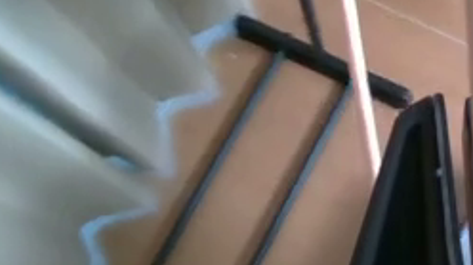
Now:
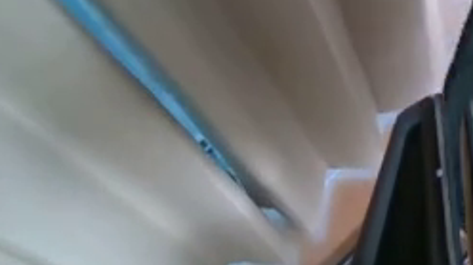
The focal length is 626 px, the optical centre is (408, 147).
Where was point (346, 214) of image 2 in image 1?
[188, 144]
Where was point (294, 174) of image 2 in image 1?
[126, 115]
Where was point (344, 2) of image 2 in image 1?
out of view
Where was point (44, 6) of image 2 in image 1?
out of view
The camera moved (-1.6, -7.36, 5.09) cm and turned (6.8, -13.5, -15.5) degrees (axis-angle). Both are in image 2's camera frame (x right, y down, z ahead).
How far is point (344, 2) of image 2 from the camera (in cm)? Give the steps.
Same point in image 1: out of view, so can't triangulate
Depth by eye: about 98.4 cm
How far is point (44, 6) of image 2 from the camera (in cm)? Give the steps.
Same point in image 1: out of view, so can't triangulate
Depth by eye: about 55.8 cm
